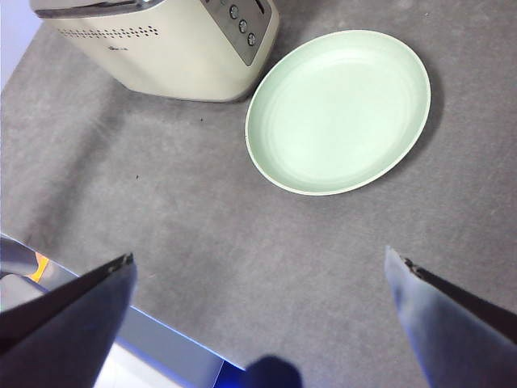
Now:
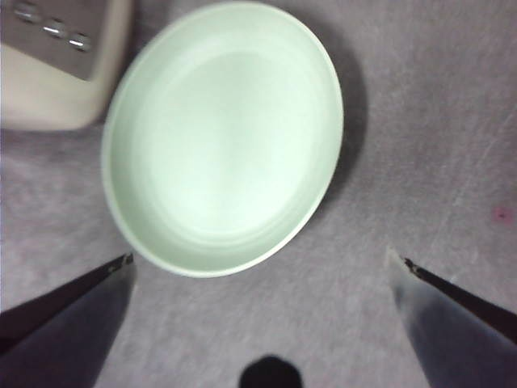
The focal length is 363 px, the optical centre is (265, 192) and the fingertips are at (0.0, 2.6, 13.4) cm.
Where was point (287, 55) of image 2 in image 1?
[393, 65]
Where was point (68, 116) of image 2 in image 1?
[222, 91]
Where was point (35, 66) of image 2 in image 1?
[227, 47]
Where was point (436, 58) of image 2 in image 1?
[493, 79]
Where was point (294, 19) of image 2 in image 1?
[402, 43]
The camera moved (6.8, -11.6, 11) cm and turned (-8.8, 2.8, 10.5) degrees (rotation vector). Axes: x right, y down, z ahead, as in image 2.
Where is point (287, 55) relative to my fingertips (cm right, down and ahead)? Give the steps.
In image 1: (393, 65)
Lens distortion: small
With the camera's turn undone = (393, 65) rotated by (8.8, -2.8, -10.5) degrees = (350, -20)
Disparity in y = -20 - 55 = -75 px
Pixels from centre = -20 - 192 = -212 px
Depth = (focal length · move down - pixels from centre · move ahead) / disparity = (363 · (-11.6) - (-212) · 11) / (-75) = (-4210.8 - (-2332)) / (-75) = -1878.8 / (-75) = 25.1 cm
Right of the camera = (x - centre x) · depth / focal length = (287 - 265) · 25.1 / 363 = 1.5 cm
Down from the camera = (y - centre y) · depth / focal length = (55 - 192) · 25.1 / 363 = -9.5 cm
From the fingertips = (right, down, depth) - fingertips = (1.5, -9.5, 25.1) - (0.0, 2.6, 13.4) = (1.5, -12.1, 11.7) cm
Is that point where the fingertips would close? no
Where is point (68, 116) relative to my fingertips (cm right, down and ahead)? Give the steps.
In image 1: (222, 91)
Lens distortion: small
With the camera's turn undone = (222, 91) rotated by (8.8, -2.8, -10.5) degrees = (177, 39)
Disparity in x = 177 - 68 = 109 px
Pixels from centre = 177 - 265 = -88 px
Depth = (focal length · move right - pixels from centre · move ahead) / disparity = (363 · 6.8 - (-88) · 11) / 109 = (2468.4 - (-968)) / 109 = 3436.4 / 109 = 31.5 cm
Right of the camera = (x - centre x) · depth / focal length = (68 - 265) · 31.5 / 363 = -17.1 cm
Down from the camera = (y - centre y) · depth / focal length = (116 - 192) · 31.5 / 363 = -6.6 cm
From the fingertips = (right, down, depth) - fingertips = (-17.1, -6.6, 31.5) - (0.0, 2.6, 13.4) = (-17.1, -9.2, 18.1) cm
Is that point where the fingertips would close? no
